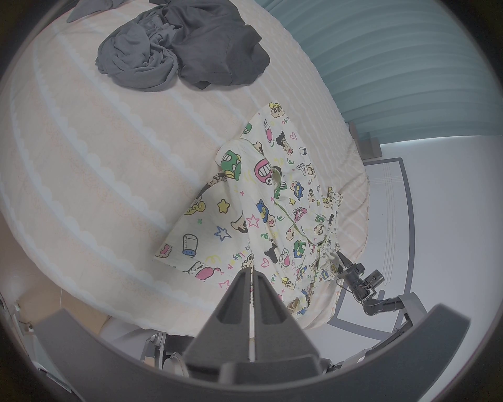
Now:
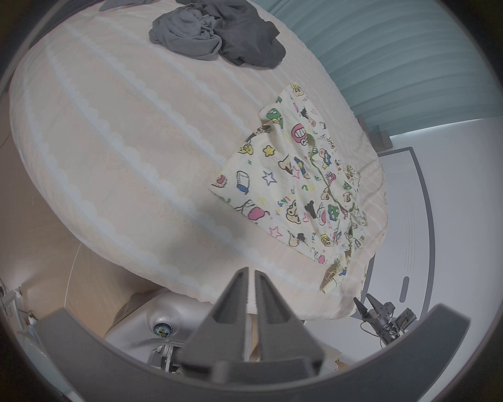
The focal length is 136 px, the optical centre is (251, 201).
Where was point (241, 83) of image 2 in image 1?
[199, 118]
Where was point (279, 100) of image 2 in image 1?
[247, 129]
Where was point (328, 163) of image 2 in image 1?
[299, 197]
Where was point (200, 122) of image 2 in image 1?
[146, 188]
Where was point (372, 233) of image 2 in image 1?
[349, 251]
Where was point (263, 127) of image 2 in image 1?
[219, 175]
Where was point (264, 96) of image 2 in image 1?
[230, 129]
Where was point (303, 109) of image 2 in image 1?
[280, 134]
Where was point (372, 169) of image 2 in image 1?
[357, 184]
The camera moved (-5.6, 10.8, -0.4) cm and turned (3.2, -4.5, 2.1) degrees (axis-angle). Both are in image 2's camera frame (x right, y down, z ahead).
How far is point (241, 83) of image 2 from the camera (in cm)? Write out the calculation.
Same point in image 1: (199, 118)
Lens distortion: too large to triangulate
Depth ~ 21.7 cm
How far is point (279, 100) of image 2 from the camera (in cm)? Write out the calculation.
Same point in image 1: (247, 129)
Lens distortion: too large to triangulate
Depth ~ 26.6 cm
